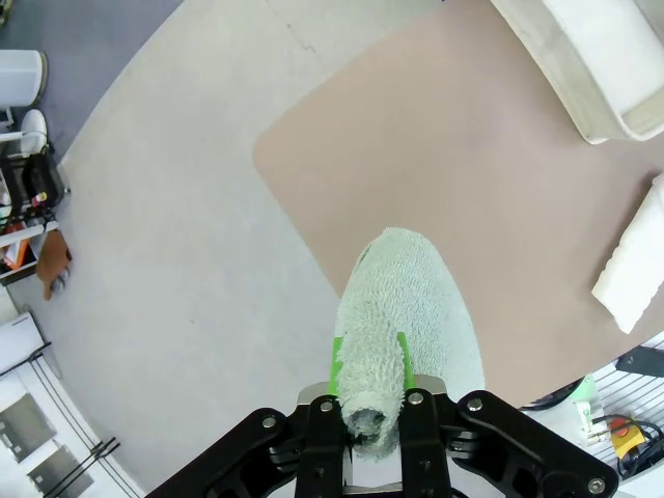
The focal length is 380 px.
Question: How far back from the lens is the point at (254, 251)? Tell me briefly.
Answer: It's about 1.54 m away.

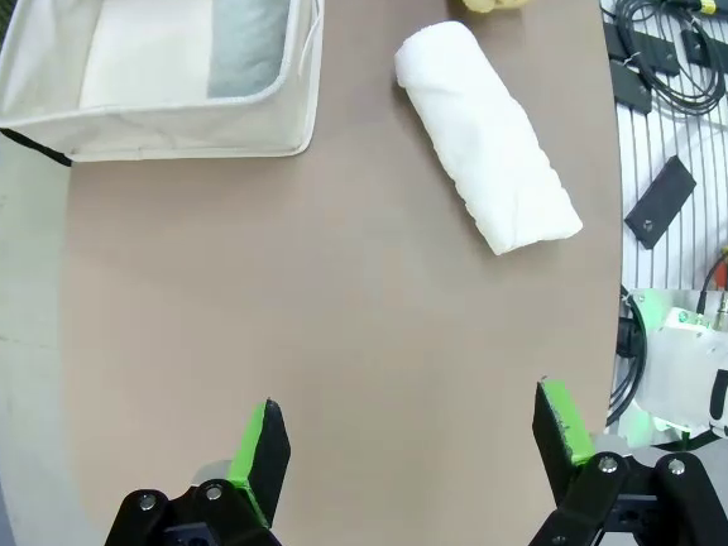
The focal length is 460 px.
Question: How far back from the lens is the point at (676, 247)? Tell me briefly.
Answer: It's about 0.65 m away.

